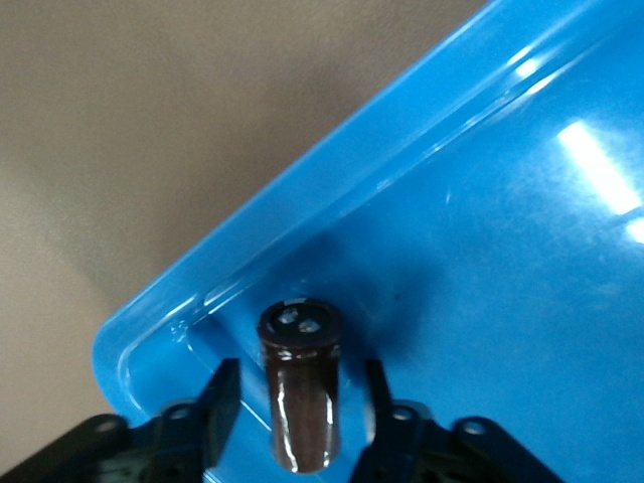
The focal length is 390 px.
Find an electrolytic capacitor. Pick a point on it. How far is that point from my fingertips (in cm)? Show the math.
Where the fingertips would meet: at (300, 393), depth ≈ 16.4 cm
Electrolytic capacitor: at (300, 392), depth ≈ 12.3 cm
Forward = object depth - fingertip depth = 12.3 - 16.4 = -4.1 cm
Right of the fingertips ≈ 0.2 cm
Down from the fingertips ≈ -1.6 cm
Total distance = √(forward² + right² + down²) = √((-4.1)² + 0.2² + (-1.6)²) = 4.4 cm
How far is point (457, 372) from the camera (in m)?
0.15
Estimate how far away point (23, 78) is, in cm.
13.6
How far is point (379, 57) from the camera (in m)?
0.11
